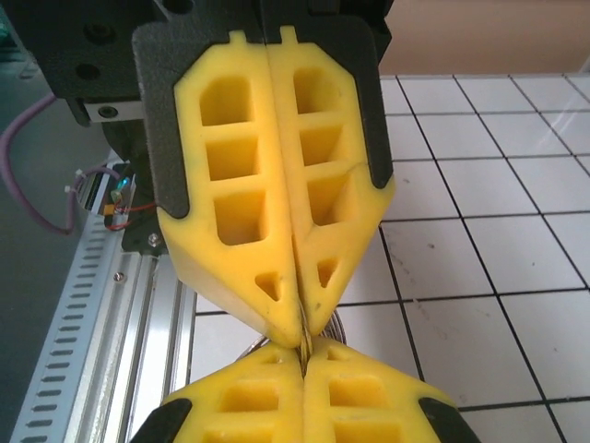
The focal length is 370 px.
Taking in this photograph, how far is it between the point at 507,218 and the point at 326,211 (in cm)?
41.4

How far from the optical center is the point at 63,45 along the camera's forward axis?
3.49 inches

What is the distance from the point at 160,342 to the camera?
1.059ft

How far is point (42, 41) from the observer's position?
3.40 inches

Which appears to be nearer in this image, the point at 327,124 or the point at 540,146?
the point at 327,124

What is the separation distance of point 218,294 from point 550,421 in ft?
1.125

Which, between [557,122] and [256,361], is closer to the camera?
[256,361]

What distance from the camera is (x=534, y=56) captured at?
0.676m

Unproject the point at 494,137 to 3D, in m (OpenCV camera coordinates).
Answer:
(0.287, -0.127, 0.520)

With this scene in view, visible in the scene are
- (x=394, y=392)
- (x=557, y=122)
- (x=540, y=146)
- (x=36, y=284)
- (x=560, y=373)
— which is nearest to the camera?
(x=394, y=392)

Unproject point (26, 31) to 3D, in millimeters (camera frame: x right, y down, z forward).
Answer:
(-62, -45, 83)

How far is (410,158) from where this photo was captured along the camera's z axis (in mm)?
486

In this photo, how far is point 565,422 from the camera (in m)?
0.295

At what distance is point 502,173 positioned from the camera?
473mm

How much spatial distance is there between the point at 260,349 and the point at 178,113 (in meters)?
0.054

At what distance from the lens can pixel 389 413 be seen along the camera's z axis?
0.193 ft

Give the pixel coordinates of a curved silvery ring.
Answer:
(336, 328)

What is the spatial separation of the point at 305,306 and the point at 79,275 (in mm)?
360
